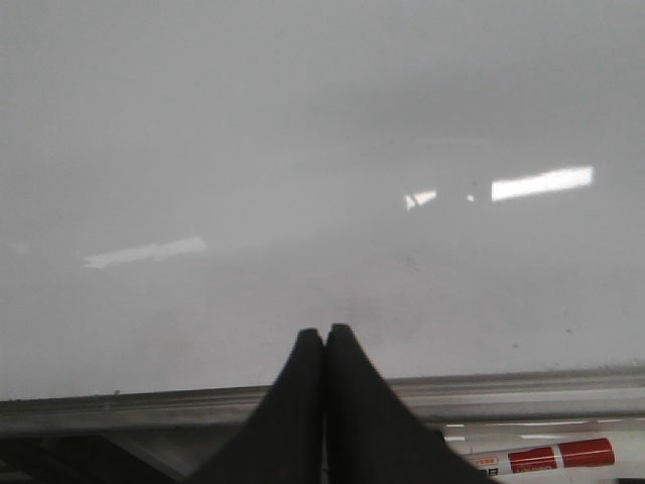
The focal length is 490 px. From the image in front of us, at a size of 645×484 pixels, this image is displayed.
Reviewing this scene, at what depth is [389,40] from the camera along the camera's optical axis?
21.0 centimetres

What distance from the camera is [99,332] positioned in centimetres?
27.3

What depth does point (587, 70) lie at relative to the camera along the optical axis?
7.58 inches

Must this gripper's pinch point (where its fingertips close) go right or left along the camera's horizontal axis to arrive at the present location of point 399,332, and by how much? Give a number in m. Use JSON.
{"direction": "right", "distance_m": 0.033}

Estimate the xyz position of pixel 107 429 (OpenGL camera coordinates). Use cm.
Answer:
(-12.1, -10.9, -27.5)

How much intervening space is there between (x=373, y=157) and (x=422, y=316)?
7.5 cm

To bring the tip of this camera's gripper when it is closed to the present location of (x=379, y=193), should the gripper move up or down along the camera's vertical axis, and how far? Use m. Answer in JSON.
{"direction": "up", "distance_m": 0.049}

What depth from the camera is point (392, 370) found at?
232mm

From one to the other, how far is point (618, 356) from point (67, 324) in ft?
0.903

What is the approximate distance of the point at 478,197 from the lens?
20.9 centimetres

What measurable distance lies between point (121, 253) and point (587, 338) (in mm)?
226

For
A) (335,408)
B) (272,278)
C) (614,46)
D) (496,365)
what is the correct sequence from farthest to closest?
(272,278) → (496,365) → (614,46) → (335,408)

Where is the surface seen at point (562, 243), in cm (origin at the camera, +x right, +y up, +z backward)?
(9.7, -0.5, -20.3)

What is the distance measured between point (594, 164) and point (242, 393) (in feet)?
0.636

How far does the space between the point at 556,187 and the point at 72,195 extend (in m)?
0.238

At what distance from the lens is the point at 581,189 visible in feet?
0.652

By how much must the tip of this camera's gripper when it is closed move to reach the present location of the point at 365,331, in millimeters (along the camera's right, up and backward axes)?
(18, -15, -115)

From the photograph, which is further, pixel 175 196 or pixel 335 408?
pixel 175 196

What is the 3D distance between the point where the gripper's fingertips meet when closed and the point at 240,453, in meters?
0.051

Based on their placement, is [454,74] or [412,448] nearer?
[412,448]

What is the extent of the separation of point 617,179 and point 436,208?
0.228ft

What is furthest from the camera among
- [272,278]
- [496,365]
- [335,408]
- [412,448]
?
[272,278]

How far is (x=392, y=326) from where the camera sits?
228 millimetres

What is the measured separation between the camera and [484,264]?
0.697 feet

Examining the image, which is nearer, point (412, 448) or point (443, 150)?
point (412, 448)

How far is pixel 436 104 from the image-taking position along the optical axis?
208 millimetres

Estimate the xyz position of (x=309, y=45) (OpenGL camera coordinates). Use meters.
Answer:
(-0.007, 0.082, -0.220)
